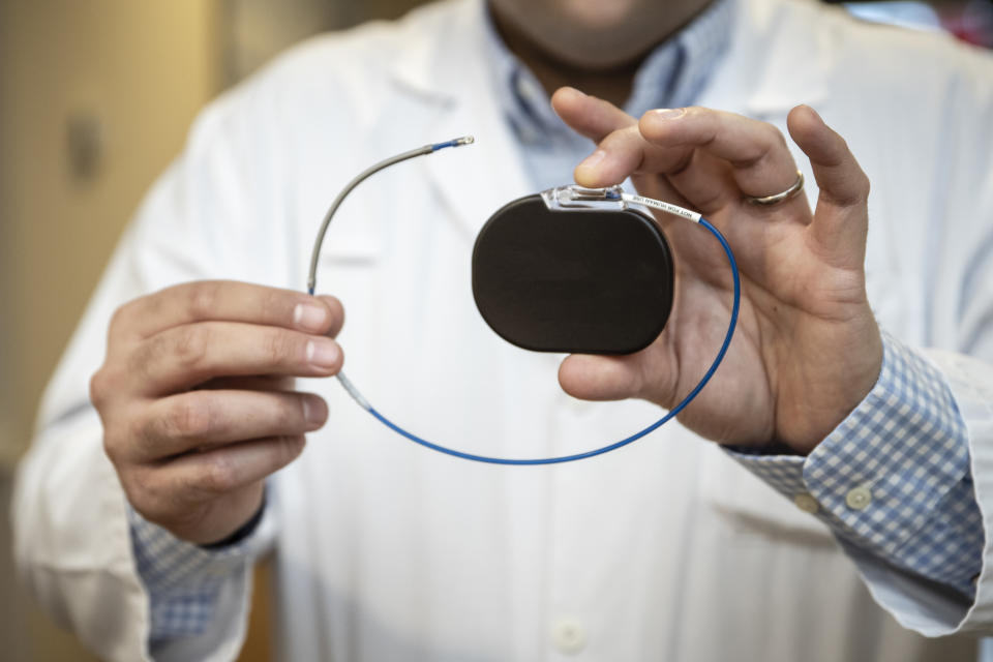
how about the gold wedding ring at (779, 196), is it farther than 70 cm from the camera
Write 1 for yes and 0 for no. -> 0
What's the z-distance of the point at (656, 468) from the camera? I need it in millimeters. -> 623
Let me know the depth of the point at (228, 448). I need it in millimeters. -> 483
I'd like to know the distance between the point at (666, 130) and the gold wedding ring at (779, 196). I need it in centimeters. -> 5.5
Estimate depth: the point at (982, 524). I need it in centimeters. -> 47.7
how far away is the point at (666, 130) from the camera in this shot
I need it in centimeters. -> 41.6
